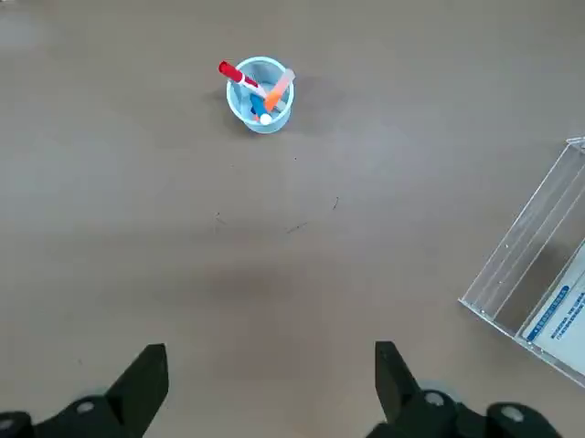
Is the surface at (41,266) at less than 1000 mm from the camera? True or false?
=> True.
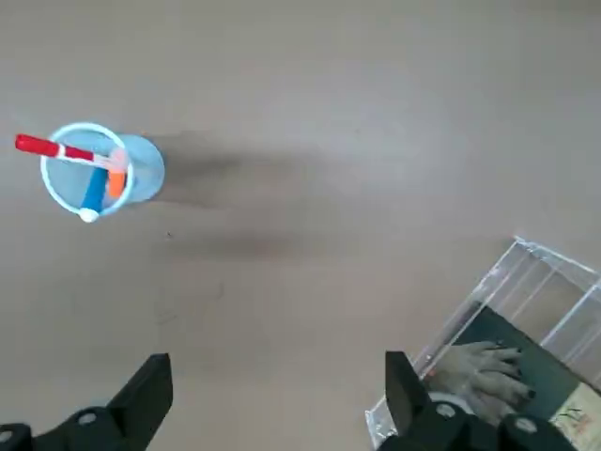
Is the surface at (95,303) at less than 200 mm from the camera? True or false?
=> False.
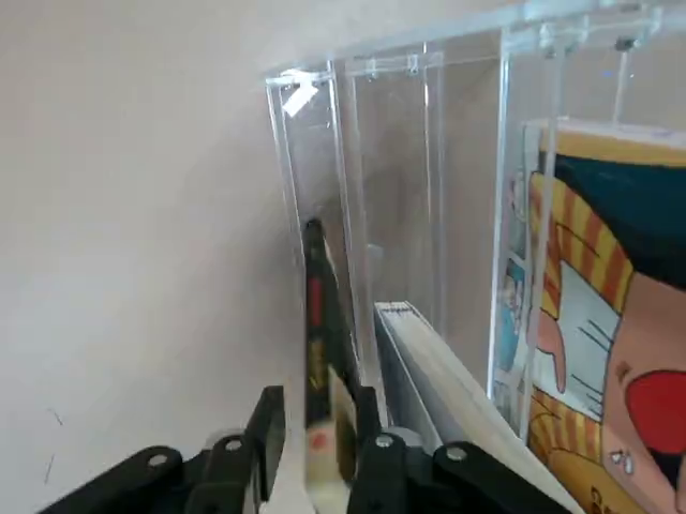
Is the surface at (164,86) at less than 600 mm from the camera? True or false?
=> True.
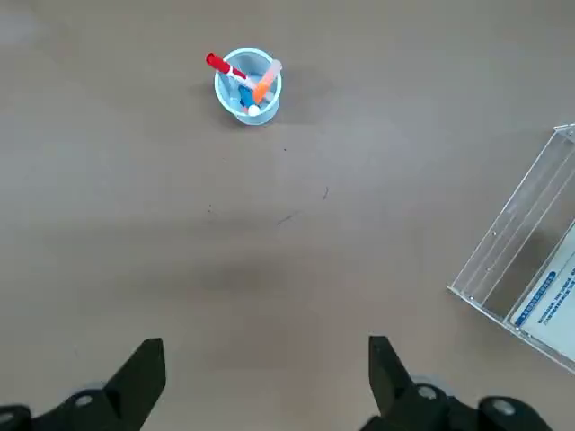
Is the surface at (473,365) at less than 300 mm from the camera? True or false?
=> False.
